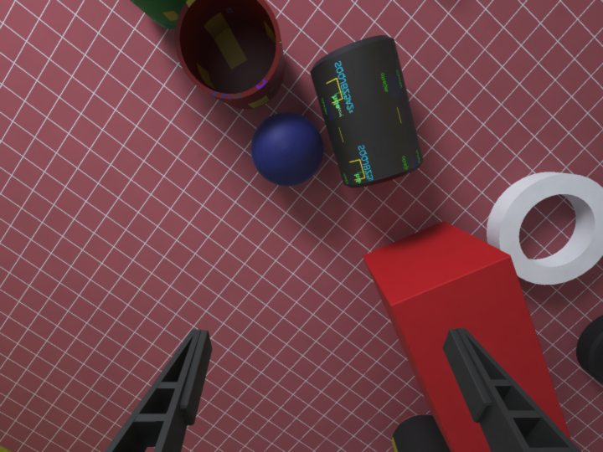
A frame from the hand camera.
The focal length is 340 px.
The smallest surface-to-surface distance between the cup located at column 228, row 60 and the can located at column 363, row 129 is 1.0 in.
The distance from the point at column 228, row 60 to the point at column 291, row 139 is 4.5 in.
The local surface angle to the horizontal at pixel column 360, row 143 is 28 degrees.
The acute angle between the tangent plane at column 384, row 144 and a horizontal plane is 0 degrees.
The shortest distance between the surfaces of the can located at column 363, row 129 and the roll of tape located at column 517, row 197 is 4.2 in.
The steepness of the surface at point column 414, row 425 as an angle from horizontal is 90 degrees.
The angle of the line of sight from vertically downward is 13 degrees.
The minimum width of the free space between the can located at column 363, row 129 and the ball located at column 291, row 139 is 0.3 in.
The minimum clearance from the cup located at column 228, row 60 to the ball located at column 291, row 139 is 0.6 in.
